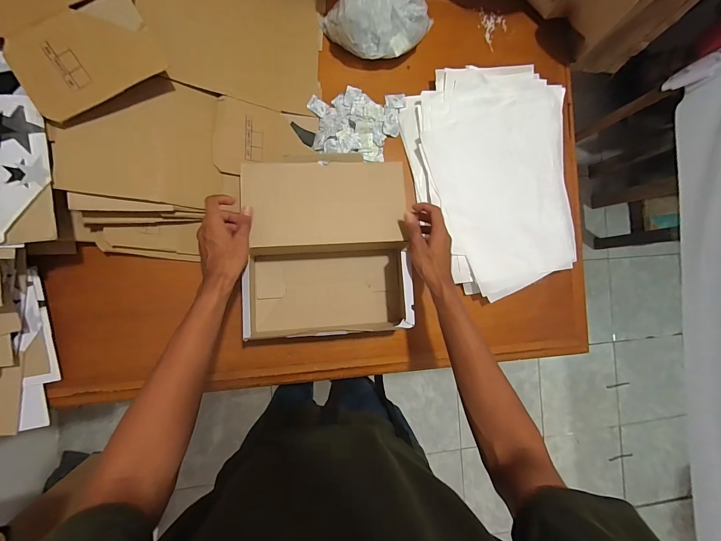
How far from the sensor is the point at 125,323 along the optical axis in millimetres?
632

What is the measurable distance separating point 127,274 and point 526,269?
0.786m

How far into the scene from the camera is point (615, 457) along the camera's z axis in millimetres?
1602

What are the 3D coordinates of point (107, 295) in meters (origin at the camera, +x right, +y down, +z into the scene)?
(-0.479, 0.048, 0.620)

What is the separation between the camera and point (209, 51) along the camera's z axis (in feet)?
1.888

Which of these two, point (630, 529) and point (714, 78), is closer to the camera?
point (630, 529)

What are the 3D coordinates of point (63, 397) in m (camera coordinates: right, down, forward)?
(-0.532, 0.228, 0.588)

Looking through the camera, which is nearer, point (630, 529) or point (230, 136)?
point (630, 529)

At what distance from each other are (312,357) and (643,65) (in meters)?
1.921

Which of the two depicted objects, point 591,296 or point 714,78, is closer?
point 714,78

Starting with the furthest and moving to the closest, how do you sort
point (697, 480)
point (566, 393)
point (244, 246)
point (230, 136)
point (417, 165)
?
point (566, 393), point (697, 480), point (417, 165), point (230, 136), point (244, 246)

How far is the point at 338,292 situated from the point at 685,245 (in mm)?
874

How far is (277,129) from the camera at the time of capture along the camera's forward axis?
62.7 centimetres

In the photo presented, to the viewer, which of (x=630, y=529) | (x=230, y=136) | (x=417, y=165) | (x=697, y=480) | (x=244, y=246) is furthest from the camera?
(x=697, y=480)

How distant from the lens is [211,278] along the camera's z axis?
0.453 m

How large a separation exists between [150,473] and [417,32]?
2.556 ft

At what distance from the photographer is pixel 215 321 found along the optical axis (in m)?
0.435

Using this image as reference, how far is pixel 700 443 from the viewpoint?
0.811m

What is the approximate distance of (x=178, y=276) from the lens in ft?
2.181

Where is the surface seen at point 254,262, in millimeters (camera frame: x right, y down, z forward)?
(-203, -16, 628)

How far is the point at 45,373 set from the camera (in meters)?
0.576

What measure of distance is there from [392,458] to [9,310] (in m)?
0.655

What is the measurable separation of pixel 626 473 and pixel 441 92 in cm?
206.2
